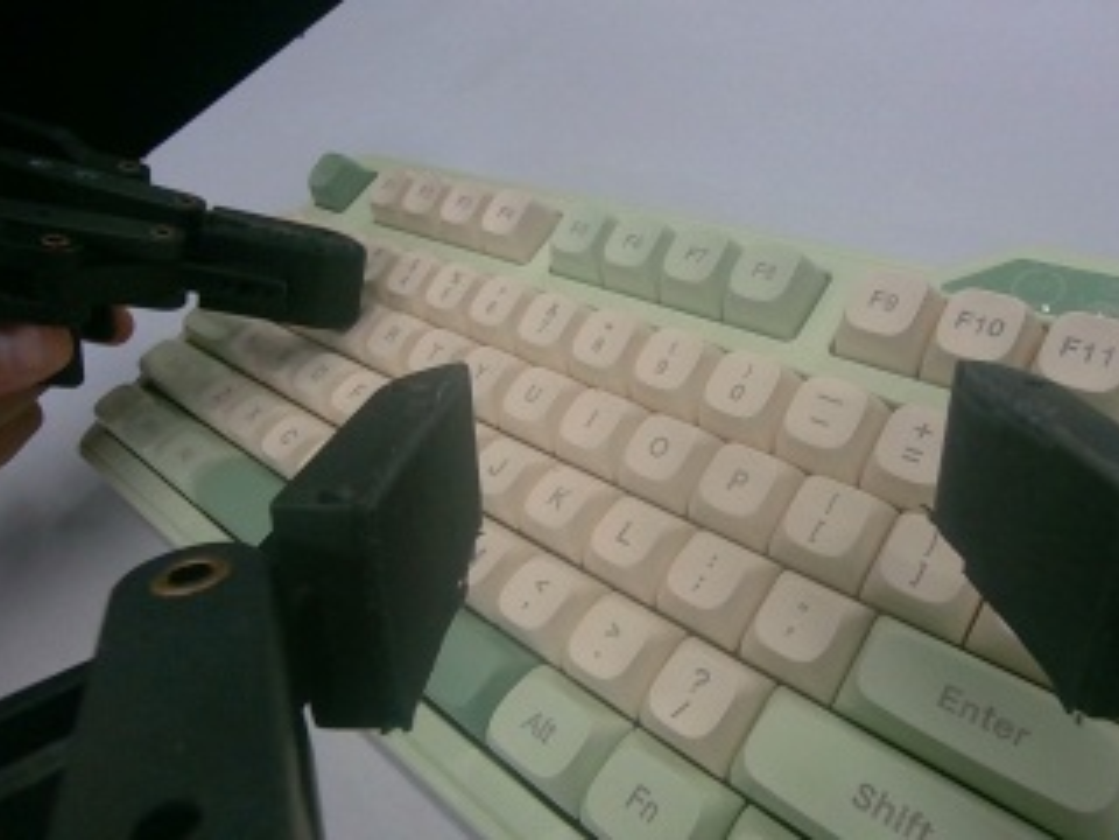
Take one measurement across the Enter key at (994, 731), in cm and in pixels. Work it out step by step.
Real size: about 1.6 cm
Opposite edges: (971, 781), (1019, 679)
Size in pixels = sqrt((1019 - 971)^2 + (781 - 679)^2) = 113 px
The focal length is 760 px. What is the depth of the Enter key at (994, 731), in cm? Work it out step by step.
Distance = focal length * real size / size in pixels = 760 * 1.6 / 113 = 10.8 cm
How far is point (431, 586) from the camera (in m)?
0.084
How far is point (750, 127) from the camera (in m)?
0.270
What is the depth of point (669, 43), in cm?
32.4
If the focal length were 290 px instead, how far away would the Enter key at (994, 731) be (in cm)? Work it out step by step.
Distance = focal length * real size / size in pixels = 290 * 1.6 / 113 = 4.1 cm
